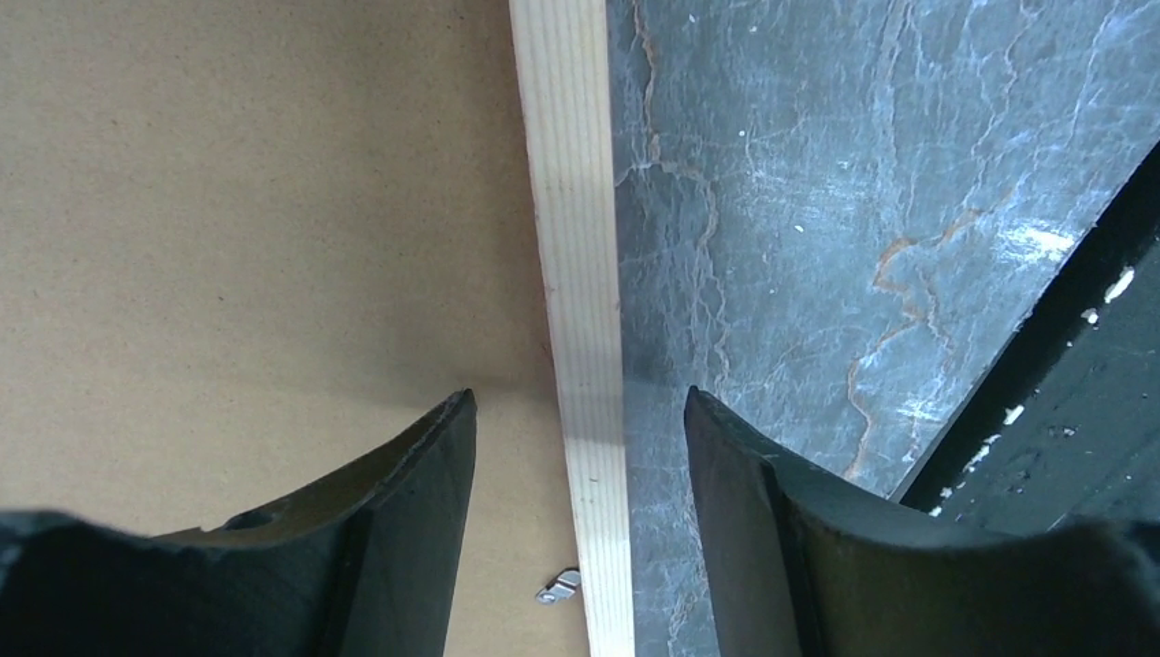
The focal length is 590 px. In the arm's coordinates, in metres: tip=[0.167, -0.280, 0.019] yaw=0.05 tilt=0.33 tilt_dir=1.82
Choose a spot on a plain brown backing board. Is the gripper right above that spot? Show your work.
Plain brown backing board: pixel (271, 267)
Spot straight below the gripper: (581, 404)
Error right in the picture ≈ -0.071 m
Error up in the picture ≈ 0.035 m
Picture right, in the arm's axes = (cos(yaw), sin(yaw)) = (cos(0.05), sin(0.05)) = (0.999, 0.050)
Picture up, in the arm's axes = (-sin(yaw), cos(yaw)) = (-0.050, 0.999)
Move = error right · picture right + error up · picture up = -0.071 · (0.999, 0.050) + 0.035 · (-0.050, 0.999) = (-0.073, 0.031) m
Goal = tip + move = (0.167, -0.280) + (-0.073, 0.031) = (0.094, -0.249) m
Length of the move = √((-0.073)² + 0.031²) = 0.079 m
Lined up (within 0.02 m)? 0.079 ≥ 0.02, so no
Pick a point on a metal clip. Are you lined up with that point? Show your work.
Metal clip: pixel (561, 587)
Spot straight below the gripper: (581, 404)
Error right in the picture ≈ -0.008 m
Error up in the picture ≈ -0.088 m
Picture right, in the arm's axes = (cos(yaw), sin(yaw)) = (cos(0.05), sin(0.05)) = (0.999, 0.050)
Picture up, in the arm's axes = (-sin(yaw), cos(yaw)) = (-0.050, 0.999)
Move = error right · picture right + error up · picture up = -0.008 · (0.999, 0.050) + (-0.088) · (-0.050, 0.999) = (-0.004, -0.088) m
Goal = tip + move = (0.167, -0.280) + (-0.004, -0.088) = (0.163, -0.368) m
Length of the move = √((-0.004)² + (-0.088)²) = 0.088 m
Lined up (within 0.02 m)? 0.088 ≥ 0.02, so no
